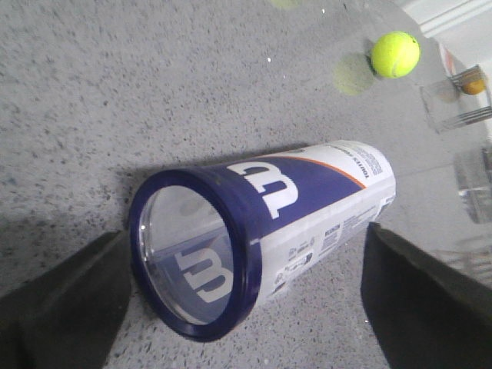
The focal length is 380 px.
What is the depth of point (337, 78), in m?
0.460
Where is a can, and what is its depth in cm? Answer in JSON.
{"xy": [219, 234], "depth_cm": 21.7}
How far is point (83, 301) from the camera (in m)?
0.079
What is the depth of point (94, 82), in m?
0.208
